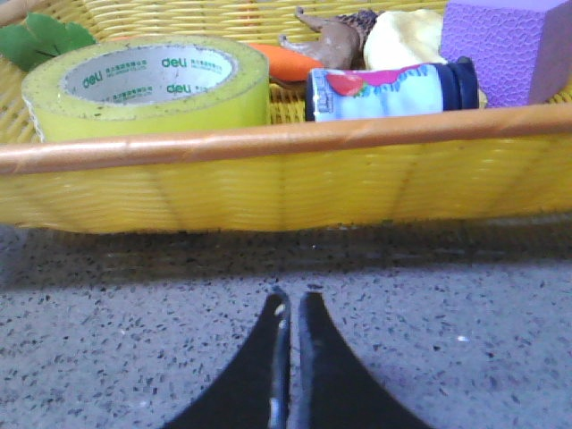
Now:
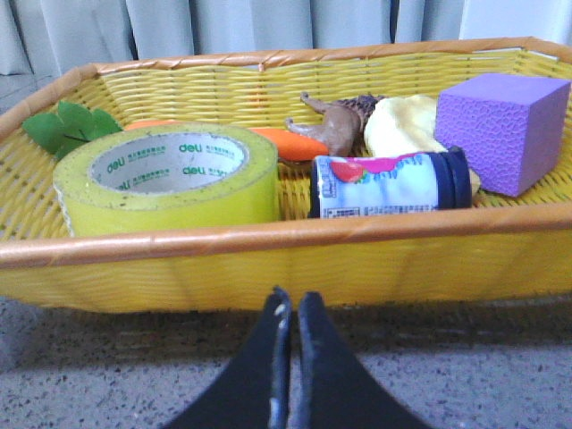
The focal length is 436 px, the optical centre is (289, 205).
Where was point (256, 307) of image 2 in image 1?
[249, 227]
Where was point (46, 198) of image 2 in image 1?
[20, 118]
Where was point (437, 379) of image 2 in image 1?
[435, 295]
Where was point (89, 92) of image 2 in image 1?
[64, 7]
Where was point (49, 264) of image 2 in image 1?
[15, 172]
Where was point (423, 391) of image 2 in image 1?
[420, 306]
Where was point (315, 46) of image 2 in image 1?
out of view
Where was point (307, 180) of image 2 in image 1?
[302, 103]
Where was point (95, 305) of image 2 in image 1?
[75, 223]
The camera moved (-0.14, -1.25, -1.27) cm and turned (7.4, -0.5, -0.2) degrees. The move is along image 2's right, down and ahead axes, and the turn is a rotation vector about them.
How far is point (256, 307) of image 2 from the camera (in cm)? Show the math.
Match in image 1: (249, 227)
Lens distortion: small
Corrected for the turn = (249, 227) rotated by (-7.4, 0.5, 0.2) degrees = (252, 284)
Shift in y = 284 − 307 = -23 px
Pixels from centre = 284 − 205 = 79 px
Depth = (focal length × move down − pixels from centre × move ahead) ÷ shift = (436 × (-1.25) − 79 × (-1.27)) ÷ (-23) = (-545 − (-100.33)) ÷ (-23) = -444.67 ÷ (-23) = 19.3 cm
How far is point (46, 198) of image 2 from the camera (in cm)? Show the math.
Match in image 1: (20, 118)
Lens distortion: small
Corrected for the turn = (20, 118) rotated by (-7.4, 0.5, 0.2) degrees = (30, 175)
Shift in y = 175 − 198 = -23 px
Pixels from centre = 175 − 205 = -30 px
Depth = (focal length × move down − pixels from centre × move ahead) ÷ shift = (436 × (-1.25) − (-30) × (-1.27)) ÷ (-23) = (-545 − 38.1) ÷ (-23) = -583.1 ÷ (-23) = 25.4 cm
